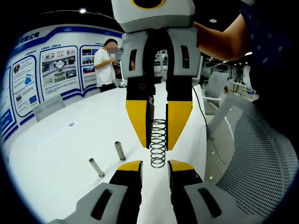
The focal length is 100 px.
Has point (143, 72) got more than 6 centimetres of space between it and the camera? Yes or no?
yes
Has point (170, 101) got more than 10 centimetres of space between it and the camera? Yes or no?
no
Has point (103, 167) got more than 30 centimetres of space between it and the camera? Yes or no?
no
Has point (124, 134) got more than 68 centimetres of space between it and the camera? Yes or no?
no
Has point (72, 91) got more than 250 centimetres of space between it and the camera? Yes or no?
no
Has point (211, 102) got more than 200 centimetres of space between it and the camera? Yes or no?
no
